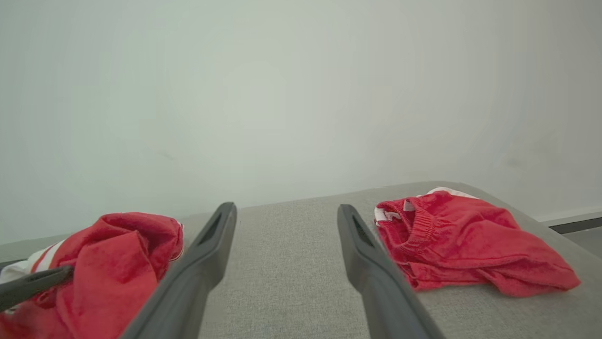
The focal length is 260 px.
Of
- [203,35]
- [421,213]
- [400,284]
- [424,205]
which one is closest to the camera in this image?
[400,284]

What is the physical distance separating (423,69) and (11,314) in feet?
2.414

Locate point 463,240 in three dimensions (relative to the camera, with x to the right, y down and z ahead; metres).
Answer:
(0.150, 0.066, 0.237)

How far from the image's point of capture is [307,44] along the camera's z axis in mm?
579

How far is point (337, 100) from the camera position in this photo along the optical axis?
614 millimetres

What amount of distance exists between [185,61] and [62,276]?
1.681 feet

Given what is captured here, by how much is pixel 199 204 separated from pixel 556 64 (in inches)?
36.44

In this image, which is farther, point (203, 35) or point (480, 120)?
point (480, 120)

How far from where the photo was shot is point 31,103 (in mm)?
575

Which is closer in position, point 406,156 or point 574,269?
point 574,269

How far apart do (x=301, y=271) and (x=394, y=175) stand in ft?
1.556

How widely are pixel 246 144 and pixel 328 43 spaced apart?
0.946ft

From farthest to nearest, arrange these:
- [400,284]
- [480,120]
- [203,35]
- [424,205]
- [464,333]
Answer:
[480,120], [203,35], [424,205], [464,333], [400,284]

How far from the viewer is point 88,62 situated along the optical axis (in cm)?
56.1

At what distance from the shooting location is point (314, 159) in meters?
0.650

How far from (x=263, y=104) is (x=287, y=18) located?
180 mm

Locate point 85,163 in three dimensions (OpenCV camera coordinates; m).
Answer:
(-0.541, -0.016, 0.620)

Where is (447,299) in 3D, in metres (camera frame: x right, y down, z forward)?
(0.132, 0.117, 0.226)

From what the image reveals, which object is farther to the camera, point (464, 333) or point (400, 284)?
point (464, 333)

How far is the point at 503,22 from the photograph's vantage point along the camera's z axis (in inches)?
22.99

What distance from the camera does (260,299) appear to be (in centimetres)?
24.3

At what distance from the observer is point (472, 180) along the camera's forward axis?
2.265 ft

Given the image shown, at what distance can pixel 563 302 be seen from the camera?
0.213m
